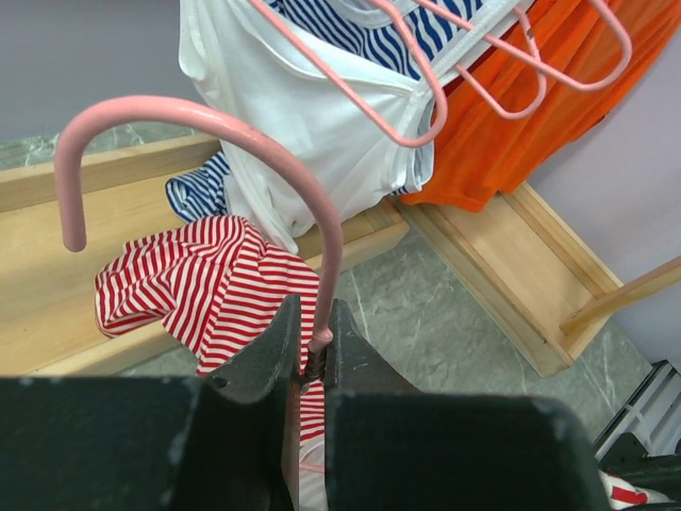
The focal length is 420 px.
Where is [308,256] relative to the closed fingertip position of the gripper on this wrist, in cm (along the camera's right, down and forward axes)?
(-3.5, -2.1, 40.4)

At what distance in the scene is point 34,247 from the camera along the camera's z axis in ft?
1.462

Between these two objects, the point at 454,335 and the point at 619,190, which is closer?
the point at 454,335

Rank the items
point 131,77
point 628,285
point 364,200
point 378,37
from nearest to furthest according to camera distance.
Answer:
point 378,37 < point 364,200 < point 131,77 < point 628,285

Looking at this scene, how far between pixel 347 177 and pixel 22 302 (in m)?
0.350

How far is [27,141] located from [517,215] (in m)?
0.757

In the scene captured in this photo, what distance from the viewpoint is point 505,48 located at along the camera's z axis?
0.246m

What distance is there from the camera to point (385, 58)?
31.1 centimetres

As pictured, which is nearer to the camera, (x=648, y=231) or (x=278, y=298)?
(x=278, y=298)

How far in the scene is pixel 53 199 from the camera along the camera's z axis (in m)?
0.476

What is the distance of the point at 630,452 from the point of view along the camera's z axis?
1.816 feet

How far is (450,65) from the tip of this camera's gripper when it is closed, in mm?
196

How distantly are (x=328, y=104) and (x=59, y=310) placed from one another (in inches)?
13.48

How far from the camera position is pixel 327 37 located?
35.7cm

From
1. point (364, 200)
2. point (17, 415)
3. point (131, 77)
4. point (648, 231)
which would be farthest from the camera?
point (648, 231)

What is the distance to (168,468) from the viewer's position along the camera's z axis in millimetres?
30

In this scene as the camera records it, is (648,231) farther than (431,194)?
Yes

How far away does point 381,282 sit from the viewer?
58.4 centimetres

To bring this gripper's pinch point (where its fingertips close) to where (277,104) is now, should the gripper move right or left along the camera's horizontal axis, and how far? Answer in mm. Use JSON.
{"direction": "left", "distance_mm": 46}

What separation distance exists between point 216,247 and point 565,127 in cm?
51.5

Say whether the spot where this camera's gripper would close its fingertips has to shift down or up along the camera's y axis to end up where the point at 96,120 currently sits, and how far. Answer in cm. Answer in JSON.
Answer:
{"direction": "up", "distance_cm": 4.6}

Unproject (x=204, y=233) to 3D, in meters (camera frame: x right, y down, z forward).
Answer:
(-0.144, -0.026, 0.445)

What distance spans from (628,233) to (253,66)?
656 mm

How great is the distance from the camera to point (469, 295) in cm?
62.4

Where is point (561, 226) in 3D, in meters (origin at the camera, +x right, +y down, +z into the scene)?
(0.381, -0.055, 0.709)

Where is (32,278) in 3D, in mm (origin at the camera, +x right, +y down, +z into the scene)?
(-320, 21, 429)

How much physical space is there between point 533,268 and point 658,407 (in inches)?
10.85
